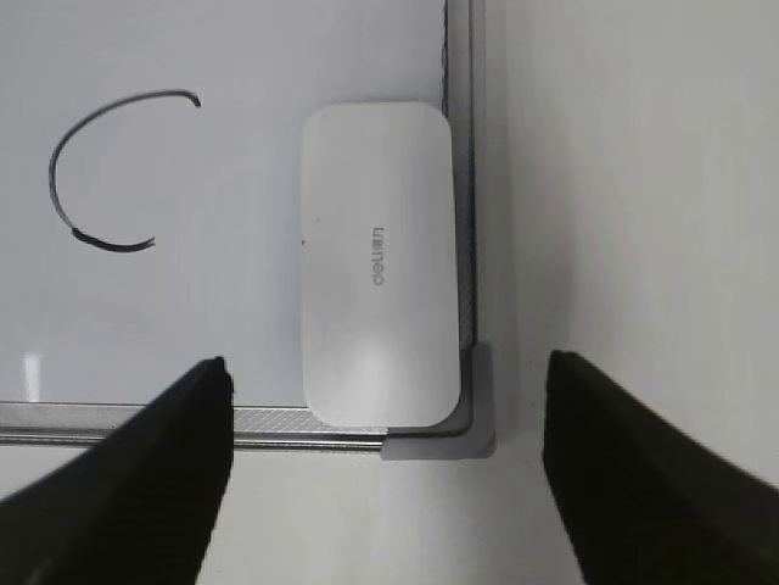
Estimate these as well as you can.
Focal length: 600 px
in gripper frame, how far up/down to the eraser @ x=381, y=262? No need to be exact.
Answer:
2 centimetres down
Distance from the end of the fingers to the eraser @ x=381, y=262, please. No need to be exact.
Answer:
12 centimetres
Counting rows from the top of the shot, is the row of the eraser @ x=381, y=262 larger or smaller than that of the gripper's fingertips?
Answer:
smaller
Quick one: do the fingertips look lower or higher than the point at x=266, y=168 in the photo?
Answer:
lower
